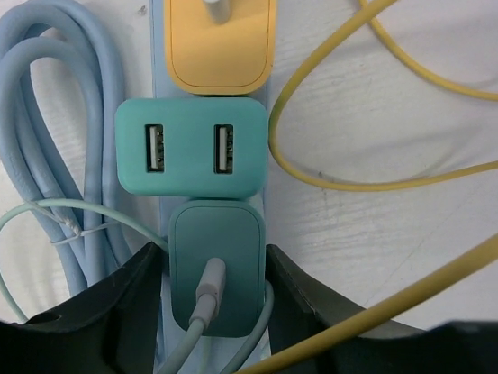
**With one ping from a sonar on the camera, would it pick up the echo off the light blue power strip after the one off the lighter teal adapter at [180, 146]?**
yes

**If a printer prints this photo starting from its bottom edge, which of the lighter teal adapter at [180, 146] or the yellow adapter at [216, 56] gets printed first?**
the lighter teal adapter

